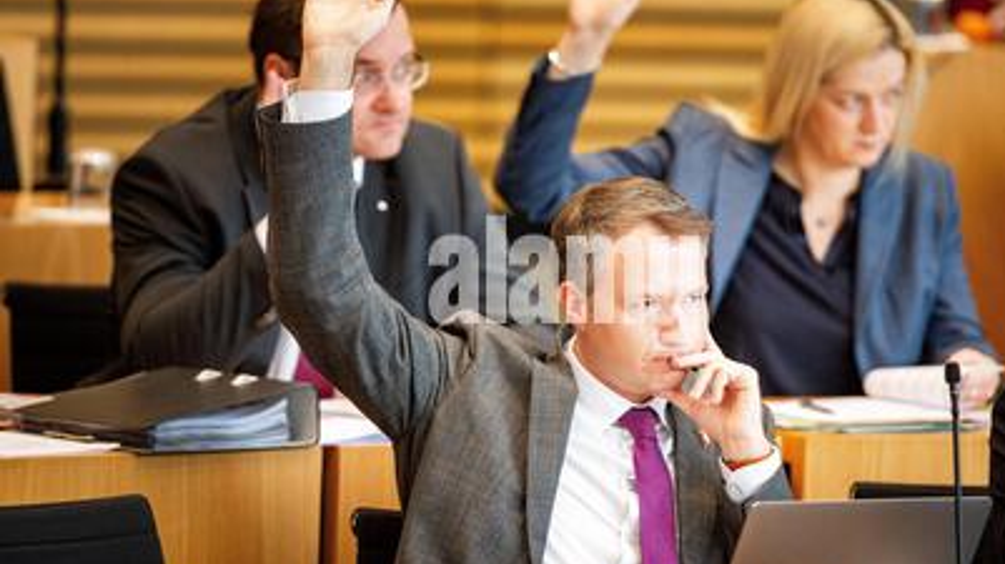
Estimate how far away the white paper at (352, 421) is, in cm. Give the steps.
Opposite edges: (319, 437), (386, 437)
True span ≈ 11.9 cm
Span in the image = 386 − 319 = 67 px
Focal length ≈ 4790 px
Depth = focal length × true span / span in the image = 4790 × 11.9 / 67 = 850.8 cm
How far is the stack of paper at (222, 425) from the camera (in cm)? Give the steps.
Opposite edges: (150, 446), (289, 420)
True span ≈ 22.7 cm
Span in the image = √((289 − 150)² + (446 − 420)²) = 141 px
Depth = focal length × true span / span in the image = 4790 × 22.7 / 141 = 771.2 cm
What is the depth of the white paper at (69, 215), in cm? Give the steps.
Opposite edges: (20, 214), (109, 216)
True span ≈ 23.0 cm
Span in the image = √((109 − 20)² + (216 − 214)²) = 89 px
Depth = focal length × true span / span in the image = 4790 × 23.0 / 89 = 1237.9 cm
